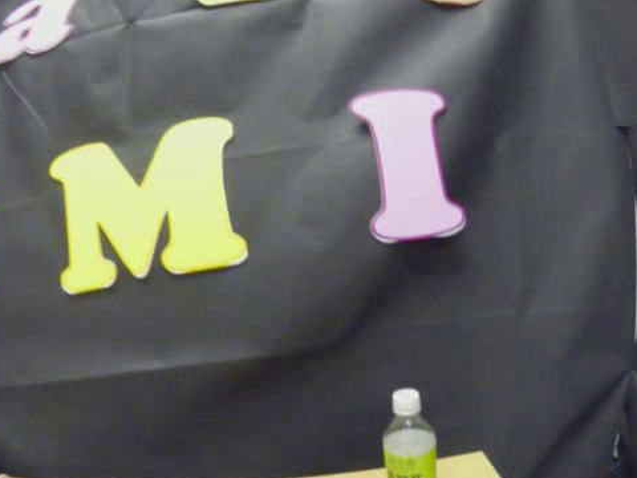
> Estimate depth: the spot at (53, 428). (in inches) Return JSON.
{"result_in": 25.3}
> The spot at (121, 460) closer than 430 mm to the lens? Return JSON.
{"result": false}
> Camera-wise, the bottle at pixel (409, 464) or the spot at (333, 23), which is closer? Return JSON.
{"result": "bottle at pixel (409, 464)"}
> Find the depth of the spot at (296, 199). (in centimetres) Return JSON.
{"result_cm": 74.7}
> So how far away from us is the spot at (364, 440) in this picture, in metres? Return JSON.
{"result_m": 0.708}
